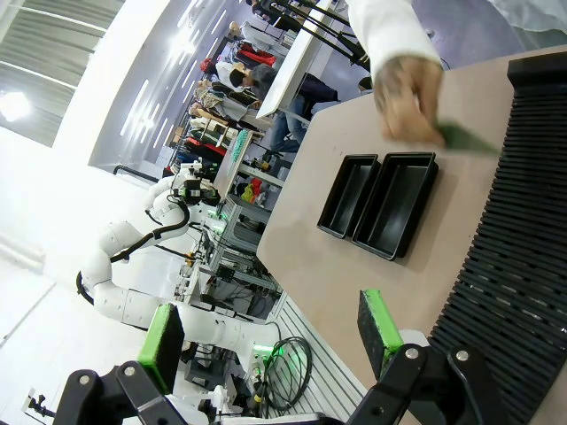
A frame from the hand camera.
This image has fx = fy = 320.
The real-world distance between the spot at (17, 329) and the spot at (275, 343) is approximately 3320 millimeters.
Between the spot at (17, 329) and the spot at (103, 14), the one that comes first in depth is the spot at (17, 329).
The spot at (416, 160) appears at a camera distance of 523 millimeters.
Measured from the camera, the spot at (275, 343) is 1022 millimeters away.
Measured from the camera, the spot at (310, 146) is 1094 millimeters away.
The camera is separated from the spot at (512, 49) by 1334 millimeters.
